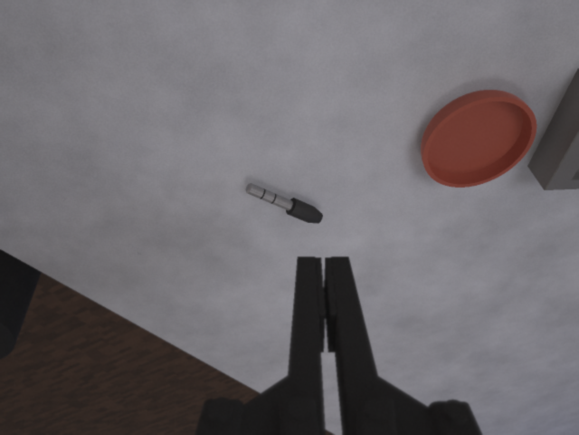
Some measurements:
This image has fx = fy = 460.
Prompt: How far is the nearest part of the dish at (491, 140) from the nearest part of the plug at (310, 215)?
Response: 7 centimetres

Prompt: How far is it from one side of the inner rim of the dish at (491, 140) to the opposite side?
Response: 5 centimetres

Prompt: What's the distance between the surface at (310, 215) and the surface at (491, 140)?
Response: 11 centimetres

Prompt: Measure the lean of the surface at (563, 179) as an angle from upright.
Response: 90°

